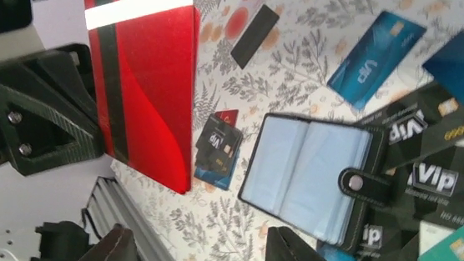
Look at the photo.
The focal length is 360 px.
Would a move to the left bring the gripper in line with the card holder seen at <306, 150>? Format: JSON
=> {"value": false}
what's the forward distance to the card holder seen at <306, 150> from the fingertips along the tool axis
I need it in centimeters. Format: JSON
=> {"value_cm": 22.2}
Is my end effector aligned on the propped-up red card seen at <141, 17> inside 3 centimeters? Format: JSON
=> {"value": false}
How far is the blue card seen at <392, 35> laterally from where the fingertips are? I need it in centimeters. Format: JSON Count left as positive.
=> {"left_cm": -16.3}
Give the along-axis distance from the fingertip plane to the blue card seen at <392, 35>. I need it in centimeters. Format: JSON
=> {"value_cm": 24.8}
